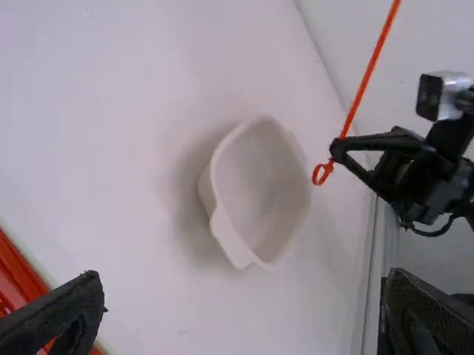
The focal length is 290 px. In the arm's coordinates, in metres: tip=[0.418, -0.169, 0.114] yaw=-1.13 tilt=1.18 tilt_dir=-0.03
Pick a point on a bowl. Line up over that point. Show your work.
Bowl: pixel (255, 192)
Going straight down, the gripper lands at: (74, 313)
Error right in the picture ≈ 0.182 m
Error up in the picture ≈ 0.154 m
Picture right, in the arm's axes = (cos(yaw), sin(yaw)) = (cos(-1.13), sin(-1.13)) = (0.427, -0.904)
Picture up, in the arm's axes = (-sin(yaw), cos(yaw)) = (0.904, 0.427)
Move = error right × picture right + error up × picture up = 0.182 × (0.427, -0.904) + 0.154 × (0.904, 0.427) = (0.217, -0.099) m
Target = tip + move = (0.418, -0.169) + (0.217, -0.099) = (0.635, -0.268) m
Length of the move = √(0.217² + (-0.099)²) = 0.239 m
Lined up already (within 0.02 m)? 0.239 ≥ 0.02, so no
